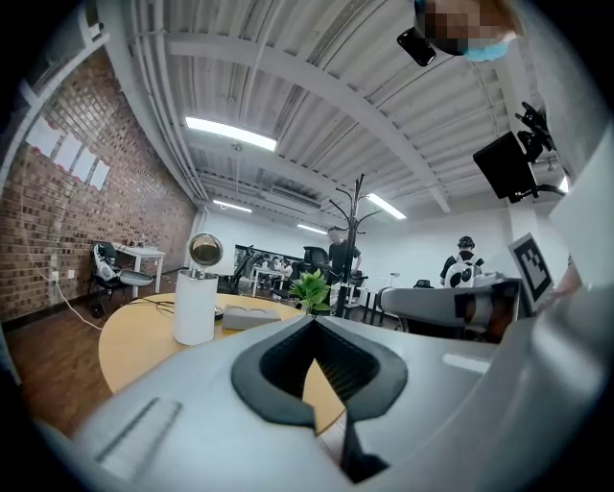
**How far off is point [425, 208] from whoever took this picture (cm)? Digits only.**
302.7

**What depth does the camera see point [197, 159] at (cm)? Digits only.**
258.3

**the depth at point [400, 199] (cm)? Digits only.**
311.7

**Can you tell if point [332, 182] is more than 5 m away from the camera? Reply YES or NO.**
NO

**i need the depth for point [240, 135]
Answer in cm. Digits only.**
135.5

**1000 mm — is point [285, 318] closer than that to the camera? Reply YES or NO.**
YES

